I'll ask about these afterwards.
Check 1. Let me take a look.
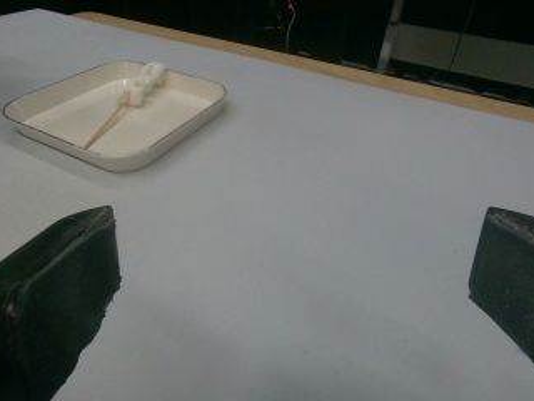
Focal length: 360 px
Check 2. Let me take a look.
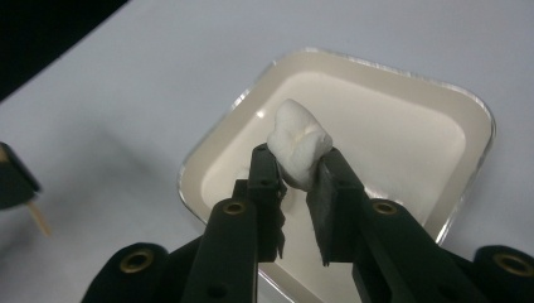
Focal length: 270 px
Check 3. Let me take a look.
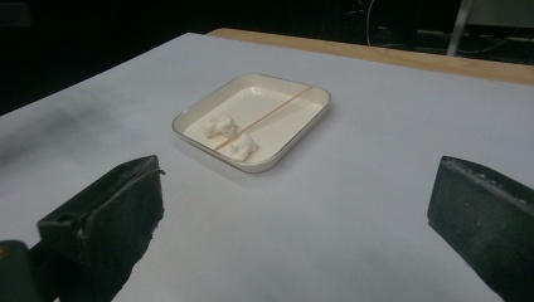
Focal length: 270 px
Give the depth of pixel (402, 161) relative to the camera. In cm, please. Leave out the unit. 24.9
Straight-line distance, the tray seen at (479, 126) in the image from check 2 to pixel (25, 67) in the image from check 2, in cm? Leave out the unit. 70.9
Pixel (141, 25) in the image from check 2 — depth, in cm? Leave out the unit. 35.7
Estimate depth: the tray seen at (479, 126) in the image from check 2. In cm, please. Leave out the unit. 14.9
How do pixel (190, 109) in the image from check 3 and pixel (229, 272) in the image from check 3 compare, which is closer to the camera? pixel (229, 272) in the image from check 3
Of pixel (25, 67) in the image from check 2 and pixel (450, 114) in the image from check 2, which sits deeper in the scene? pixel (25, 67) in the image from check 2
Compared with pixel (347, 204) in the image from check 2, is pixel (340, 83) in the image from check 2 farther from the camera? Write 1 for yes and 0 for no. 1
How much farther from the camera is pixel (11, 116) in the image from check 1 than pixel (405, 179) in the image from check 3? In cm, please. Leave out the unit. 6.1
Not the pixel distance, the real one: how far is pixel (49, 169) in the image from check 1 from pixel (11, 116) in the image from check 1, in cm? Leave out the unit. 7.7
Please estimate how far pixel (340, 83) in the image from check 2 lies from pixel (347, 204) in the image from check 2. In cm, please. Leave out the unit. 15.3
